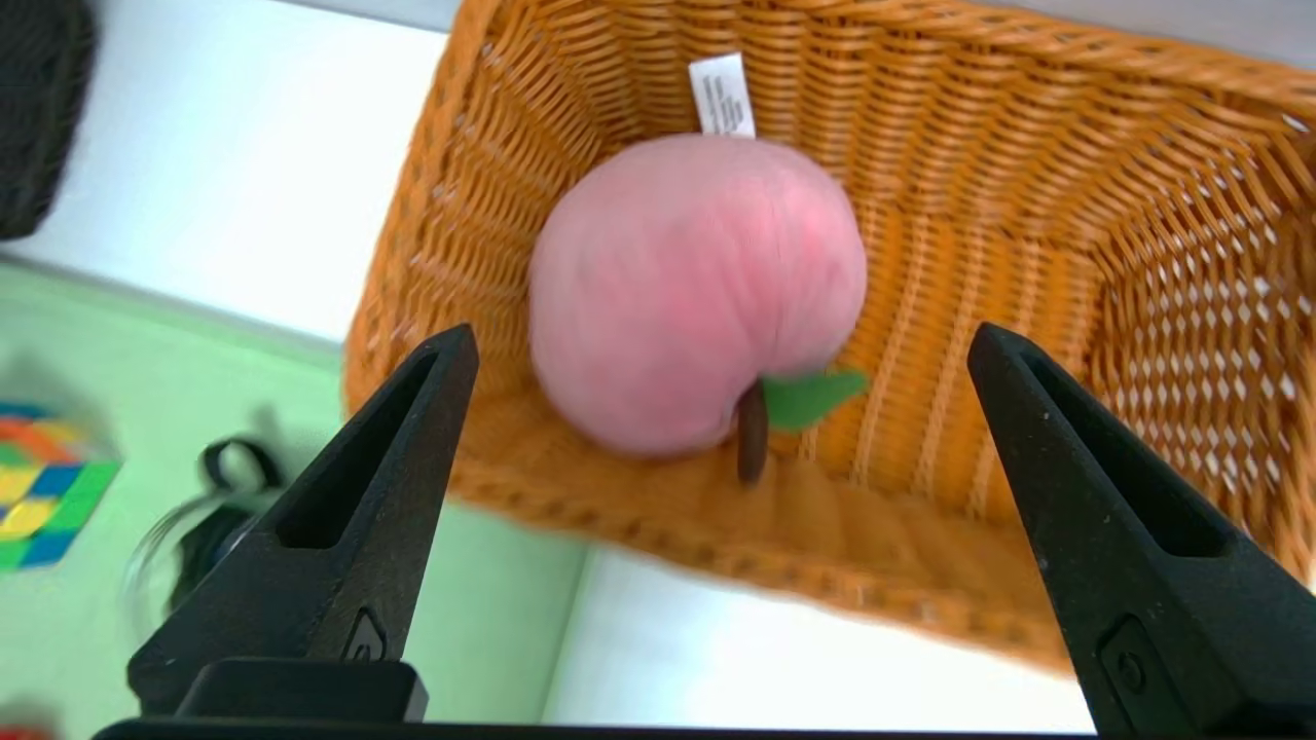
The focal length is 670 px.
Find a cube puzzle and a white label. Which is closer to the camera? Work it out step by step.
Cube puzzle: at (57, 476), depth ≈ 28.6 cm
White label: at (720, 85), depth ≈ 25.2 cm
Depths: 25.2 < 28.6
Closer: white label
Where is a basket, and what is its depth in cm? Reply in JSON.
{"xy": [1066, 160], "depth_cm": 24.4}
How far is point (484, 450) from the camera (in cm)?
22.2
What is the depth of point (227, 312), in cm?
32.0
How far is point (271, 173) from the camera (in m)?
0.331
